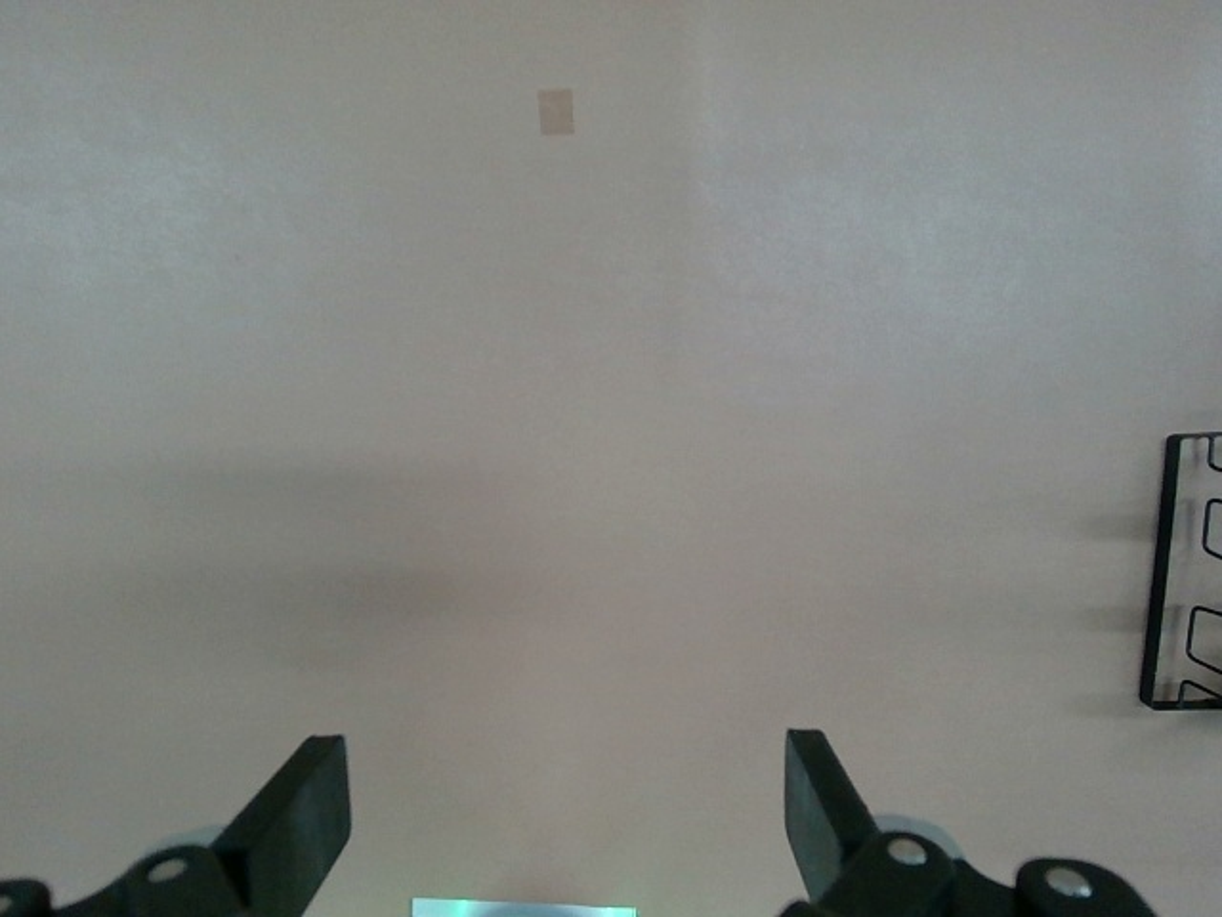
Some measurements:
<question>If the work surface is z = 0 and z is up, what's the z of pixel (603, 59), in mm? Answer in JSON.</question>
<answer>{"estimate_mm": 0}</answer>
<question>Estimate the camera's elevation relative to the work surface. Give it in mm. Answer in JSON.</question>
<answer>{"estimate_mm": 557}</answer>
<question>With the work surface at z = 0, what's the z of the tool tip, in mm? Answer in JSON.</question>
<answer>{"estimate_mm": 407}</answer>
